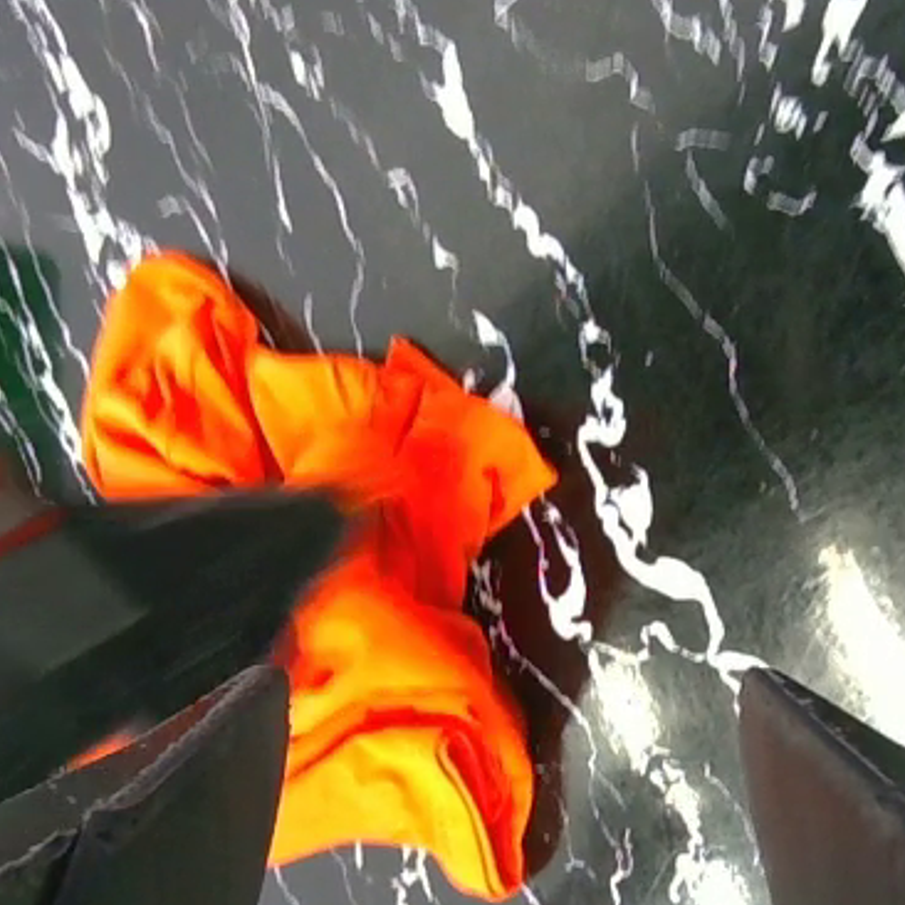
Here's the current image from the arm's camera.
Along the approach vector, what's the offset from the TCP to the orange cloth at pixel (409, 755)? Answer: Approx. 9.2 centimeters.
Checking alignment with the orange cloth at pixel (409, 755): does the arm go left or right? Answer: Left.
